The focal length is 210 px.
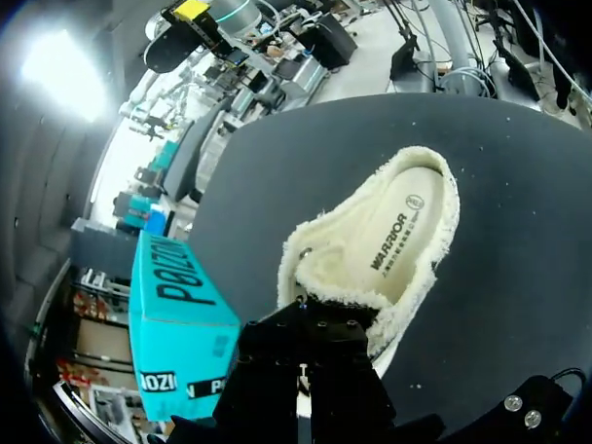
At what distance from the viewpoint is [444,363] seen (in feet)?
0.345

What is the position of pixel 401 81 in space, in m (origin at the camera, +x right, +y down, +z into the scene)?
(0.491, -0.675, 0.711)

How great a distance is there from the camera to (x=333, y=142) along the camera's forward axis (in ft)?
0.906

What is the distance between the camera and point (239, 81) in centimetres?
294.0

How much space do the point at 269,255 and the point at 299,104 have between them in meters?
1.776

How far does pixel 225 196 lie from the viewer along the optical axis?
465 millimetres

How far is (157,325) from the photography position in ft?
0.626

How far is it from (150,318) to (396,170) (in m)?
0.309

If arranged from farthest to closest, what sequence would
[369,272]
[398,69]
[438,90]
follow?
[398,69] > [438,90] > [369,272]

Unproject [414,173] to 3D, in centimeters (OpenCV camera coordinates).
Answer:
(9.5, -4.0, 14.4)

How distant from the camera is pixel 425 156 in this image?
0.443 feet

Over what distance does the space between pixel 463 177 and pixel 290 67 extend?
6.335ft

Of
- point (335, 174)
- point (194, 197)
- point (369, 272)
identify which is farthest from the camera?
point (194, 197)

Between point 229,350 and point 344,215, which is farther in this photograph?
point 229,350

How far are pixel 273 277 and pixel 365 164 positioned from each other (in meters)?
0.188

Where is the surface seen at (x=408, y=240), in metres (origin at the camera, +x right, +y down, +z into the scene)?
(0.079, 0.013, 0.129)

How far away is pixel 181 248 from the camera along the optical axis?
492mm

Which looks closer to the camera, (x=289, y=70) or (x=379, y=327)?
(x=379, y=327)

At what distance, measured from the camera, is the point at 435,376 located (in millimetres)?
105

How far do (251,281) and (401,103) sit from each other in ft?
1.101

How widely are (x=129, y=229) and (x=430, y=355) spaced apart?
74.90 inches

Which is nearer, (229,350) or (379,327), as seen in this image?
(379,327)

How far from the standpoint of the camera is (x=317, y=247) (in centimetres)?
12.6
